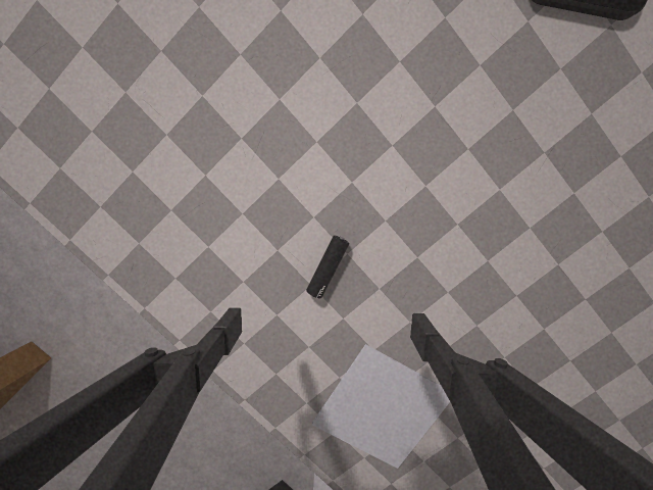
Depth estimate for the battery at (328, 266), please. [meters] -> 0.221
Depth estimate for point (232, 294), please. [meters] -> 0.242
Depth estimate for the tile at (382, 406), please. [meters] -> 0.259
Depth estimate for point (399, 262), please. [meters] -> 0.234
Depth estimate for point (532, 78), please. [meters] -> 0.204
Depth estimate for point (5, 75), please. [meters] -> 0.210
